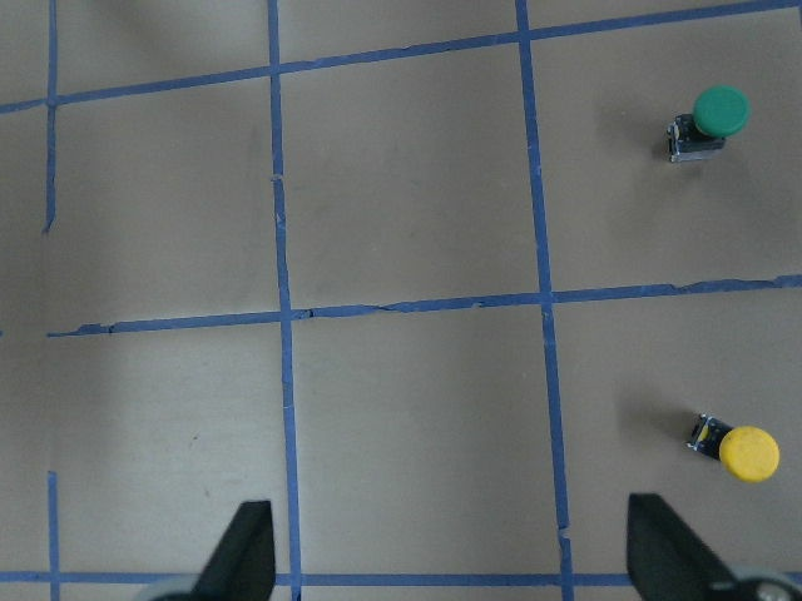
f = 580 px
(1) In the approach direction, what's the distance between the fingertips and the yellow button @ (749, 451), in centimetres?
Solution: Estimated 23.7cm.
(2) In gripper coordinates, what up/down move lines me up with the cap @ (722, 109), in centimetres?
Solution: The up/down offset of the cap @ (722, 109) from the tool axis, in the gripper frame, is 16.6cm up.
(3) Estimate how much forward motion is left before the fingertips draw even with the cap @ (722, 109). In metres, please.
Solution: 0.280m more.
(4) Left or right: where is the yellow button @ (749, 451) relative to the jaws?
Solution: Right for the yellow button @ (749, 451).
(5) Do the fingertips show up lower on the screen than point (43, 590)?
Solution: No.
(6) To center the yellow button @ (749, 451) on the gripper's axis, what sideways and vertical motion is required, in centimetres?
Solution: It's 22.8cm right and 7.4cm down in the gripper's frame.
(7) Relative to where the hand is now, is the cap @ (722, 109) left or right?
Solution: Right, that's it.
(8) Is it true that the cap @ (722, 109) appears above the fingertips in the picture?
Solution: Yes.
